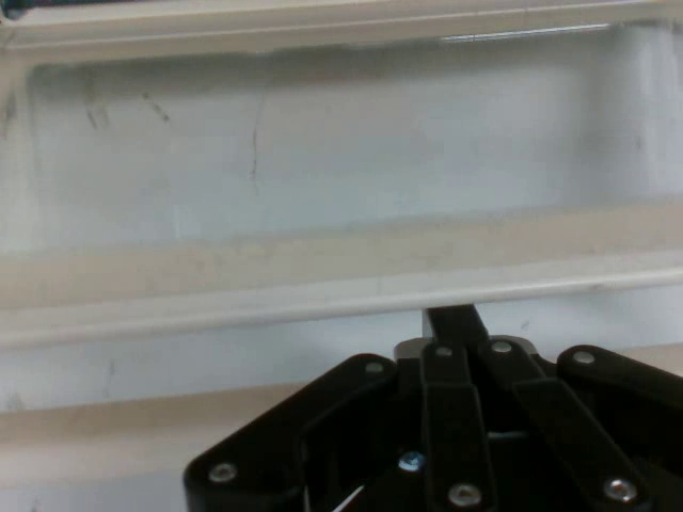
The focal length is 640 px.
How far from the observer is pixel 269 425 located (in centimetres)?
12.1

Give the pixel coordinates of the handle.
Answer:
[320, 298]

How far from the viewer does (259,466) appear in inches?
4.27
